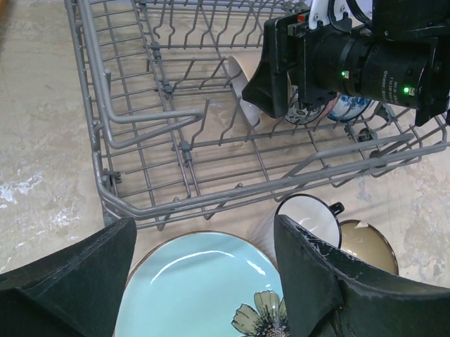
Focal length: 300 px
From the camera's view, to reach the dish rack at [188, 164], which way must the blue floral bowl at [351, 105] travel horizontally? Left.
Which side of the image would the mint green plate at [204, 291] move toward on its way to the blue floral bowl at [351, 105], the left or the right? Right.
If the robot picked up the blue floral bowl at [351, 105] and set it down at the mint green plate at [204, 291], would the object move farther from the camera or closer to the camera? Closer.
For moving the blue floral bowl at [351, 105] to the dish rack at [188, 164], state the direction in the image: up or down. Down.
In the photo, compared with the mint green plate at [204, 291], is the dish rack at [188, 164] down or up? Up.
